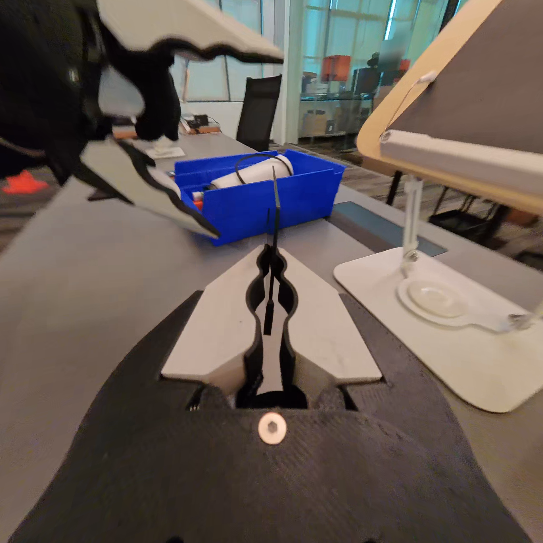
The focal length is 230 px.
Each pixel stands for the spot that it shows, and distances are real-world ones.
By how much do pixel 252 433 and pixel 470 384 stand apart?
0.25 m

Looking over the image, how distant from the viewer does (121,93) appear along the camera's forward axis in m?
0.16

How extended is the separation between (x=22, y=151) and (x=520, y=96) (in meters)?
0.41

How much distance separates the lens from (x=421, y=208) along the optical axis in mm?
2260

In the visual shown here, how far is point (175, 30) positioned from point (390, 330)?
300 millimetres

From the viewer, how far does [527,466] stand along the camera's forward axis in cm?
16.3

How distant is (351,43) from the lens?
4.41m

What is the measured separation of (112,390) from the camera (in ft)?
0.20

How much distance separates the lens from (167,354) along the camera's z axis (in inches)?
2.73

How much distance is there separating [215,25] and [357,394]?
19.0 centimetres

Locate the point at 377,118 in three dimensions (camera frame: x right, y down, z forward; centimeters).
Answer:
(13.2, -19.0, 28.5)

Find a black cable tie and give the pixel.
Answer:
(276, 226)

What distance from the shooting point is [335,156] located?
13.253ft

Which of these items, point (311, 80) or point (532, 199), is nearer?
point (532, 199)

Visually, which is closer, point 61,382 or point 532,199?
point 532,199

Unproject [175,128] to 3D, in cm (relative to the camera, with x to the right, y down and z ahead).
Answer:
(-9.0, -13.3, 21.5)

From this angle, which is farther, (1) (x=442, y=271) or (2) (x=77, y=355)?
(1) (x=442, y=271)

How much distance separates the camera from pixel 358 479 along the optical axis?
42 millimetres
